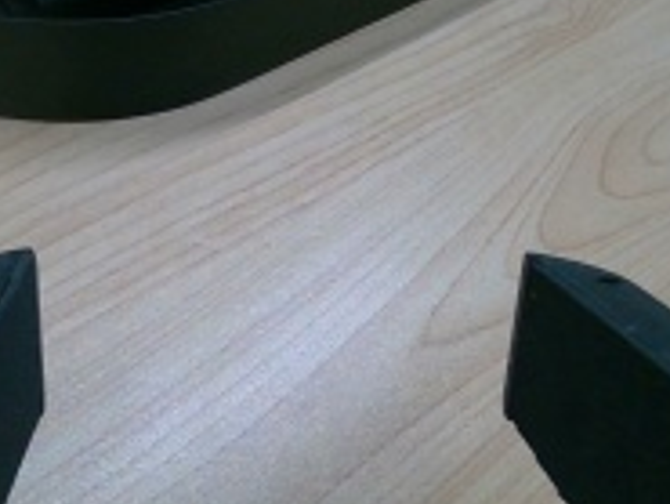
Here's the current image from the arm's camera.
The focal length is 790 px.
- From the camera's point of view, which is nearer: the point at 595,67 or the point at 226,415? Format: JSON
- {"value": "point at 226,415"}
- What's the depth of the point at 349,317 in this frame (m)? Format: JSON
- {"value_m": 0.178}
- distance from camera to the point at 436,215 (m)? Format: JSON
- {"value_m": 0.205}
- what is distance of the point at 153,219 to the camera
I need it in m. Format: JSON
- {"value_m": 0.189}
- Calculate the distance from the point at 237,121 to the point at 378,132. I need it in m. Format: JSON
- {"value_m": 0.040}
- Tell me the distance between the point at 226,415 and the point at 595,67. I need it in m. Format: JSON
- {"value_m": 0.174}
